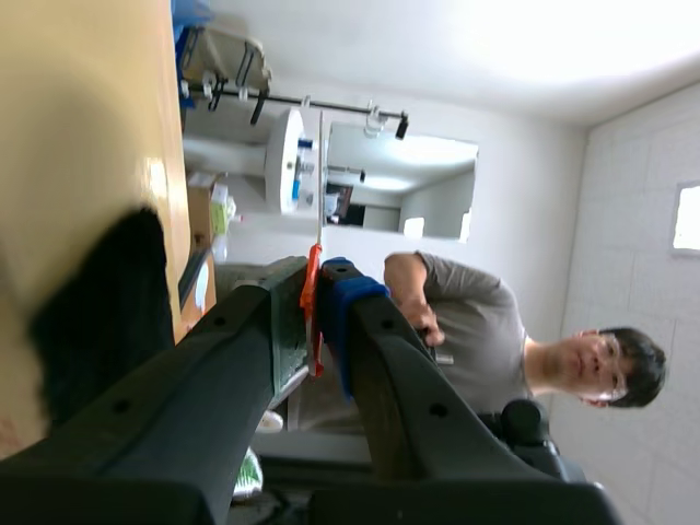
Any idea how far the person at [491, 328] is from the surface at [383, 396] (m)? Roughly is fine.
1.0
Any idea how far the surface at [143, 128] is from the surface at [545, 319] (m)? Roughly is fine.
2.7
Any idea how far the surface at [256, 96] is from the surface at [552, 399] (m)? Roughly is fine.
2.4
Any idea how far the surface at [585, 270] is from the surface at [343, 57] (m)? Roughly is fine.
1.8
What's the camera's distance to the person at [491, 328] (m)? Roughly is fine.
1.0
What's the distance from my viewpoint to the surface at [585, 270] (m)? Roughly is fine.
2.4
Which sits further from the lens, the surface at [545, 319] or the surface at [143, 128]?
surface at [545, 319]
